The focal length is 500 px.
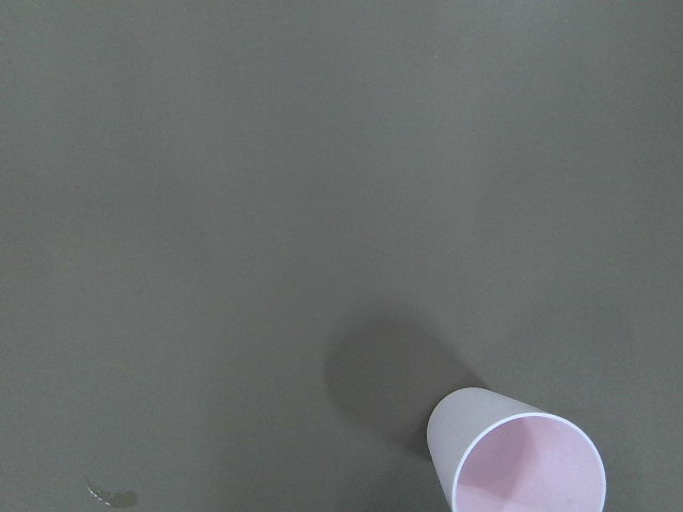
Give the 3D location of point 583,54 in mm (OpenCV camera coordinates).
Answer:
(155, -131, 318)

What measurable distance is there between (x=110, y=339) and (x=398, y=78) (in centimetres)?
23.4

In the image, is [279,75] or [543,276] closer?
[279,75]

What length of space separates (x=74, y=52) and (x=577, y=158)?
0.313 meters

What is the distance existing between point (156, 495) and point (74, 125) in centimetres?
22.4

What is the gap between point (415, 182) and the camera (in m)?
0.309

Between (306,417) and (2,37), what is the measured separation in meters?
0.284

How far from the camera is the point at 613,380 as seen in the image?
1.071ft

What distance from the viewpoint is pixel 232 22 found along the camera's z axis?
0.966 feet

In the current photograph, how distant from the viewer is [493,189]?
0.314 metres

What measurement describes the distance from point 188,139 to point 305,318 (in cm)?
12.8

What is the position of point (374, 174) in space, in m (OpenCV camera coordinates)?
(0.020, -0.052, 0.306)

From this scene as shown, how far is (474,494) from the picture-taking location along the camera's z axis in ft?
1.032

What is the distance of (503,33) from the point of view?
312mm

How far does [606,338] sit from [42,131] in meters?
0.370

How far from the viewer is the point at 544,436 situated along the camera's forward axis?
0.286 meters

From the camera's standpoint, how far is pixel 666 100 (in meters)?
0.325

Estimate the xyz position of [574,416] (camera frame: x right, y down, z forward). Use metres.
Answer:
(0.152, 0.103, 0.325)

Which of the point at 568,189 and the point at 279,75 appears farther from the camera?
the point at 568,189

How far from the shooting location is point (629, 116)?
32.3 cm
